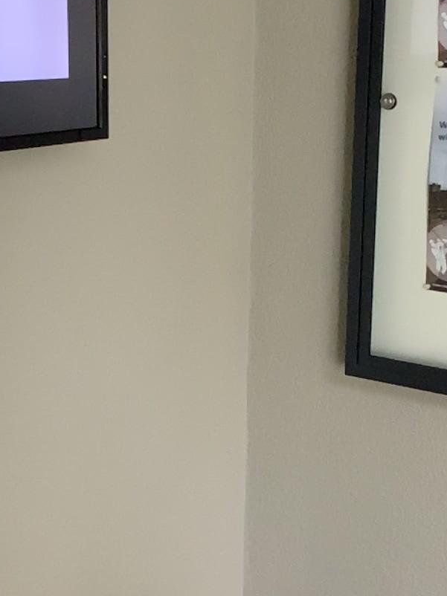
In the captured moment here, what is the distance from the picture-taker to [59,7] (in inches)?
71.6

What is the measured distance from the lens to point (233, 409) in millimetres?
2611

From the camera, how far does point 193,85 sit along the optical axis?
2.31m

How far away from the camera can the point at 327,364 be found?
249 centimetres

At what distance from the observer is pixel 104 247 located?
2.15 meters

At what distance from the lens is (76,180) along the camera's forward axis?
2.06 metres

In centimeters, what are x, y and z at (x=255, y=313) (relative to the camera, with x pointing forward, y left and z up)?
(258, -7, -4)

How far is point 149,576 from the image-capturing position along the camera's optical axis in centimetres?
243

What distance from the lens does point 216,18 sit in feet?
7.69

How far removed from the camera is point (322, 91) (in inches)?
93.4
